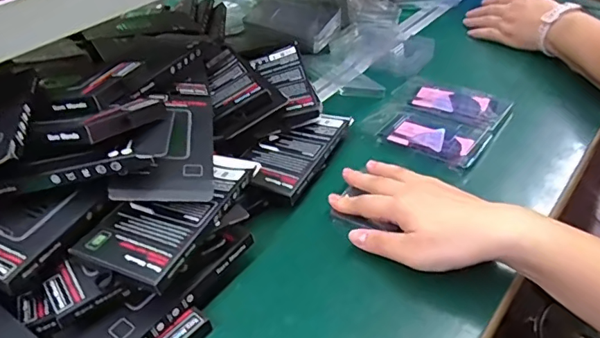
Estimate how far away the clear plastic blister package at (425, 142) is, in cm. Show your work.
Endpoints: (374, 112), (480, 155)
Physical size ≈ 12.6 cm
Size in the image = √((480 − 374)² + (155 − 112)²) = 114 px
Focal length ≈ 490 px
Distance from the camera = focal length × physical size / size in the image = 490 × 12.6 / 114 = 54.2 cm
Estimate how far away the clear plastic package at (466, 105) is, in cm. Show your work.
Endpoints: (415, 88), (508, 114)
Physical size ≈ 11.2 cm
Size in the image = √((508 − 415)² + (114 − 88)²) = 97 px
Distance from the camera = focal length × physical size / size in the image = 490 × 11.2 / 97 = 56.6 cm
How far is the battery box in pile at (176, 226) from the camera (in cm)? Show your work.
Endpoints: (68, 251), (259, 164)
Physical size ≈ 16.4 cm
Size in the image = √((259 − 68)² + (251 − 164)²) = 210 px
Distance from the camera = focal length × physical size / size in the image = 490 × 16.4 / 210 = 38.3 cm
